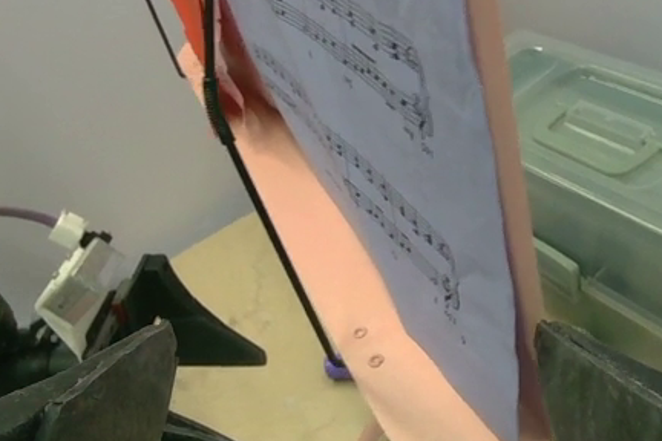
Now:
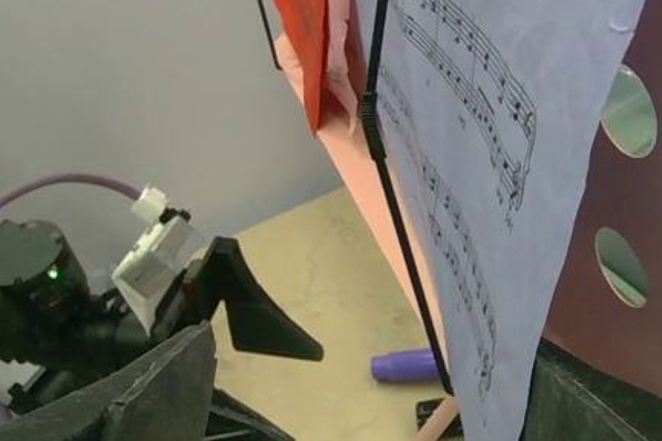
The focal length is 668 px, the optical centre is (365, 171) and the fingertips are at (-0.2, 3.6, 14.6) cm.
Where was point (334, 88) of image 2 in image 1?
[227, 89]
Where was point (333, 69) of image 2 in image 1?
[219, 68]
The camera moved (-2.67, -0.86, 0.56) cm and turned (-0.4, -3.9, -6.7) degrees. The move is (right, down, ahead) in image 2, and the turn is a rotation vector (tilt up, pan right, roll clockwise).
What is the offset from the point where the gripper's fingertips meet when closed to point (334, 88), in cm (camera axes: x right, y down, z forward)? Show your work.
Same point in image 1: (227, 89)
Lens distortion: small
Corrected for the turn = (227, 89) rotated by (0.4, 3.9, 6.7) degrees = (284, 72)
Shift in x = 284 - 334 = -50 px
Pixels from centre = 284 - 365 = -81 px
Depth = (focal length * move right - pixels from centre * move ahead) / shift = (668 * (-2.67) - (-81) * 0.56) / (-50) = (-1783.56 - (-45.36)) / (-50) = -1738.2 / (-50) = 34.8 cm
Right of the camera = (x - centre x) * depth / focal length = (334 - 365) * 34.8 / 668 = -1.6 cm
Down from the camera = (y - centre y) * depth / focal length = (88 - 171) * 34.8 / 668 = -4.3 cm
From the fingertips = (right, down, depth) - fingertips = (-1.6, -4.3, 34.8) - (-0.2, 3.6, 14.6) = (-1.4, -7.9, 20.2) cm
Between the fingers? no
